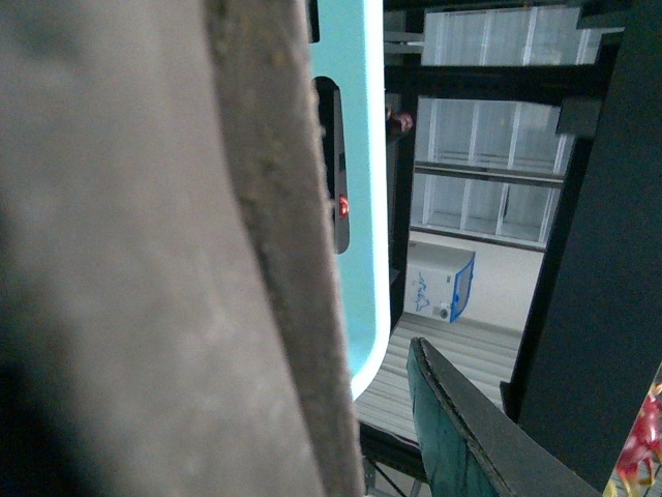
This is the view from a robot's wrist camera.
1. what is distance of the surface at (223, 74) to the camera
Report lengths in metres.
0.065m or so.
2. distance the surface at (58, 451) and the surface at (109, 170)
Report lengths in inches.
Around 1.5in, point to point.
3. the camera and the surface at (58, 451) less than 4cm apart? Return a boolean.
false
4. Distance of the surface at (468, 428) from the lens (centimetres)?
Somewhere near 7.3cm.
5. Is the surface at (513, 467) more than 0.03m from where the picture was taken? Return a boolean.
true
